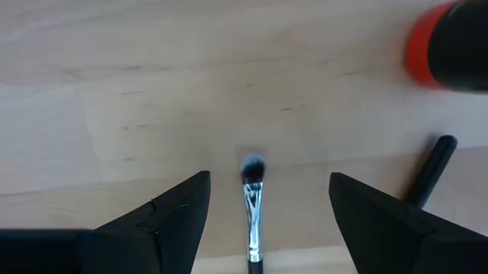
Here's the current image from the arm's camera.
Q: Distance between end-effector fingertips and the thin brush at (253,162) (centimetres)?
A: 1.1 cm
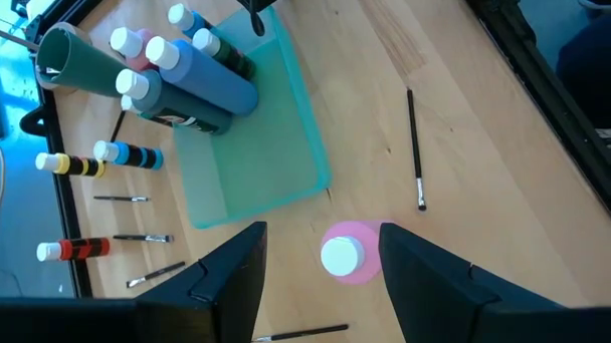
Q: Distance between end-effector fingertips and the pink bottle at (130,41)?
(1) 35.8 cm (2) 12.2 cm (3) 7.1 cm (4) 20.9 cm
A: (1) 35.8 cm
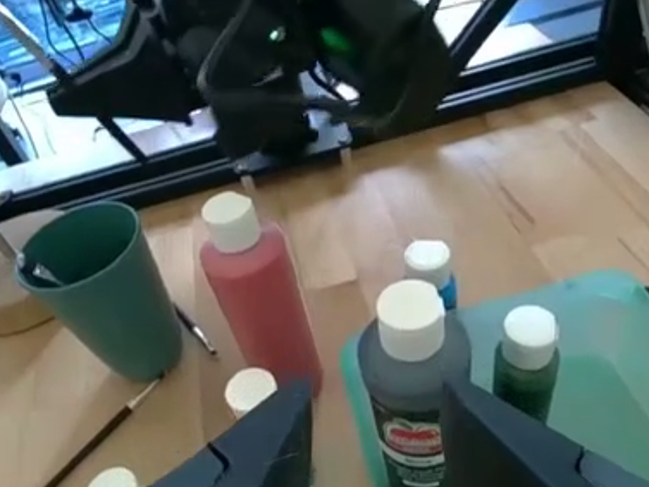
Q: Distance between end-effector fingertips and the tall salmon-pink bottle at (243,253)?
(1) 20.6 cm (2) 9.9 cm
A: (1) 20.6 cm
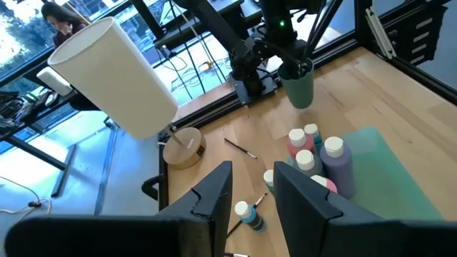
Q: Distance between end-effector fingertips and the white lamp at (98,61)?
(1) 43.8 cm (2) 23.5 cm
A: (1) 43.8 cm
